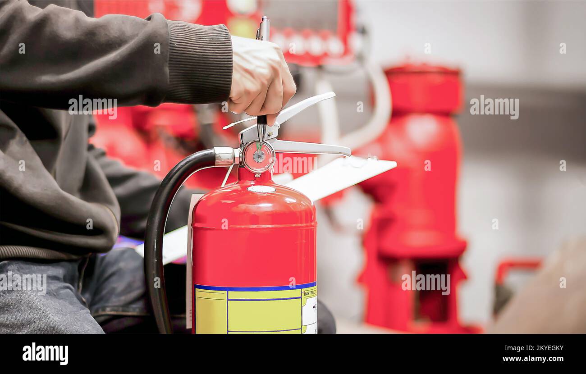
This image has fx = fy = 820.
### Does the ribbed cuff measure less than 0.07 m from side to side?
no

### 0.01 m: is the black extinguisher hose wider than that?
yes

### Please compute the straight-line distance between the ribbed cuff at pixel (199, 63) and the metal trigger mechanism at pixel (273, 145). Round it. Tell me briefly.
It's about 0.13 m.

### Please give distance of the fire extinguisher at pixel (243, 239) from the black extinguisher hose at pixel (158, 233). Round it. Tell me briefly.
Estimated: 0.12 m.

### I want to know how far the black extinguisher hose is from the camera. Round it. Tell me briefly.
Close to 0.97 m.

